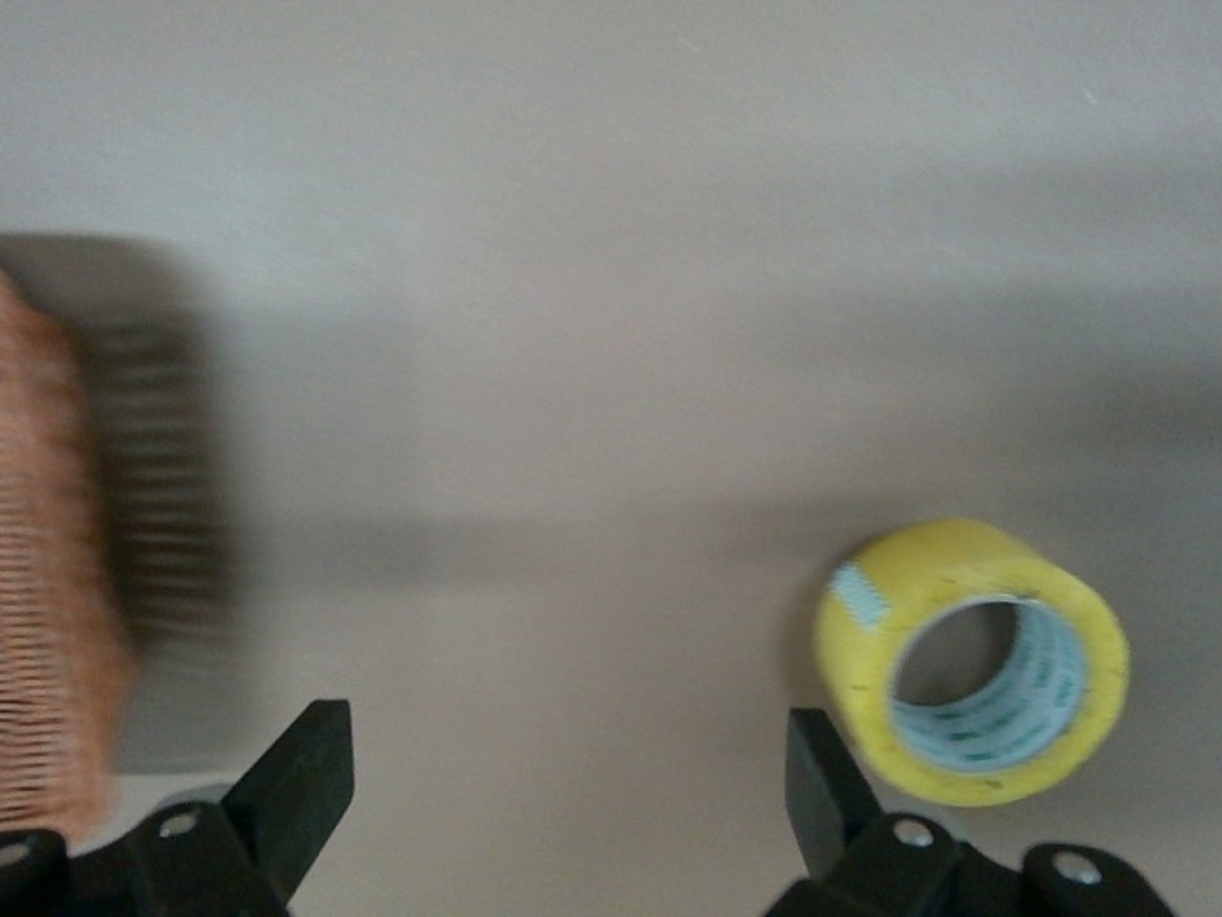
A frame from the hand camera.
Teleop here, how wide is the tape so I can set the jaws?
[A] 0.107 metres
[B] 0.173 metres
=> [A] 0.107 metres
